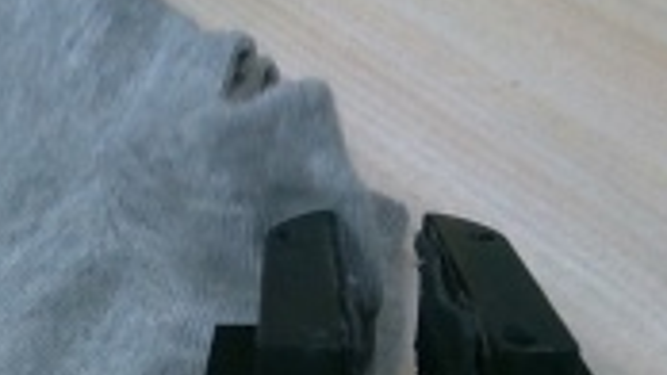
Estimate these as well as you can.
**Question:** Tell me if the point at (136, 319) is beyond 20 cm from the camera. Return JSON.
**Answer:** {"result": false}

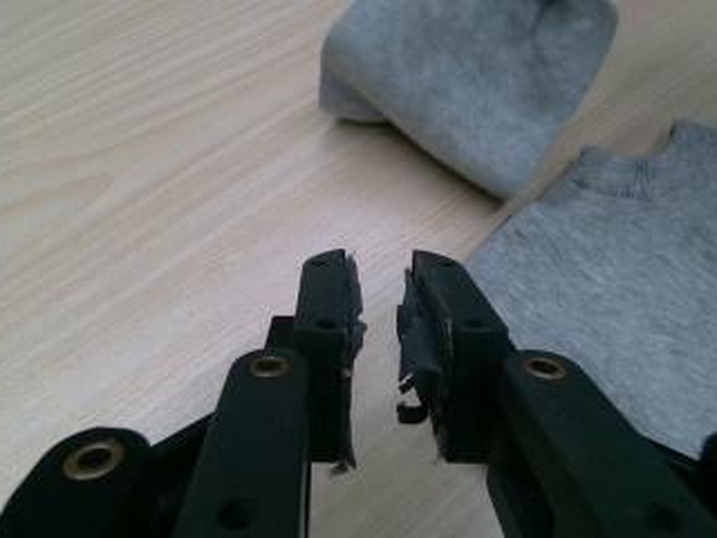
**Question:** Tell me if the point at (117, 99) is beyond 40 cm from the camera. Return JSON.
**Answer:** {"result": false}

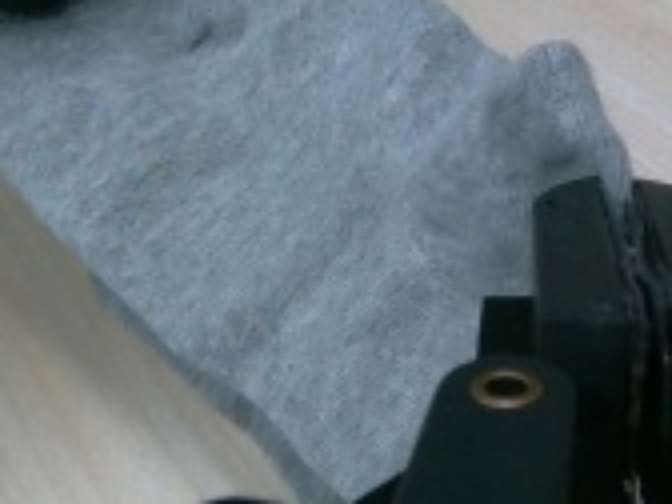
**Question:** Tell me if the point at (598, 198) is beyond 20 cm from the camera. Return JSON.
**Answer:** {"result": false}

